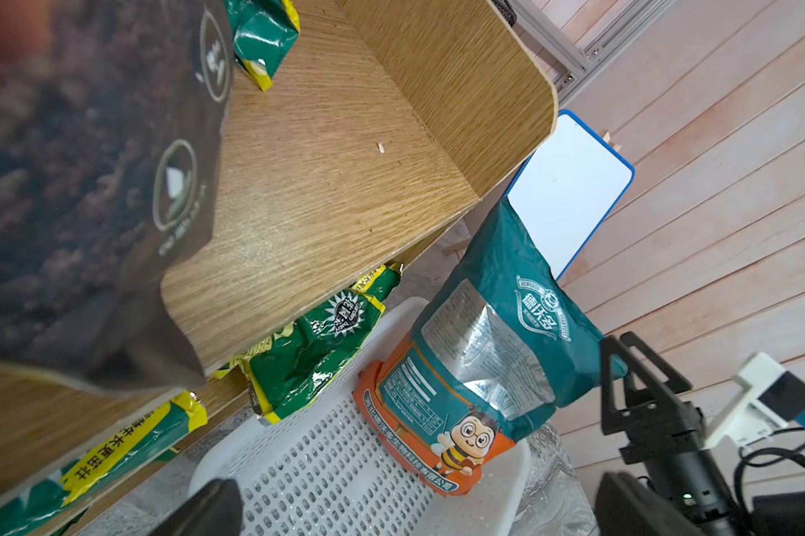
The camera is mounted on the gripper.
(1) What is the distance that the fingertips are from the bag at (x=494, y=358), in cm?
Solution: 30.7
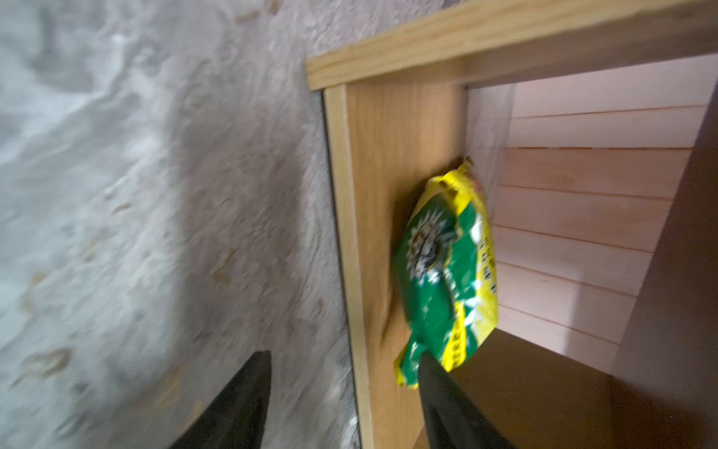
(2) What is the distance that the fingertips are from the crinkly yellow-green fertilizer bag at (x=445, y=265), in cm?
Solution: 6.4
